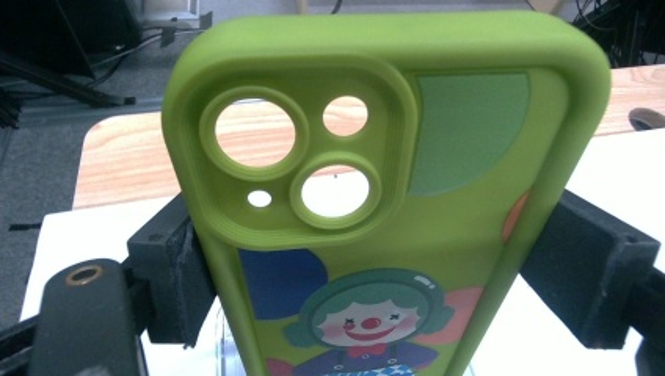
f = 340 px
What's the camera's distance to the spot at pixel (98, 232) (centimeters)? Maybe 22.8 cm.
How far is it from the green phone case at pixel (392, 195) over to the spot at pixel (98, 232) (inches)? My estimate is 9.3 in.
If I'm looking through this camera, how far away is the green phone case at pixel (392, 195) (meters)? I'd estimate 0.064 m.
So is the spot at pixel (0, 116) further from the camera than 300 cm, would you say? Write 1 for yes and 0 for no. 0
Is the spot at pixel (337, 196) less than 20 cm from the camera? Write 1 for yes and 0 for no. 0
